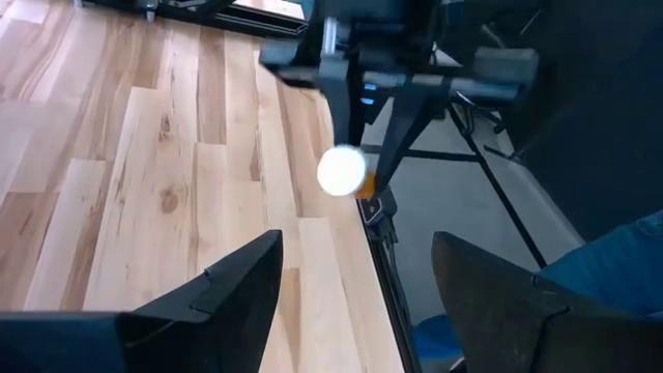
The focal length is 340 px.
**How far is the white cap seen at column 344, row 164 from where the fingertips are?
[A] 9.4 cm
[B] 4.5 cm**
[A]

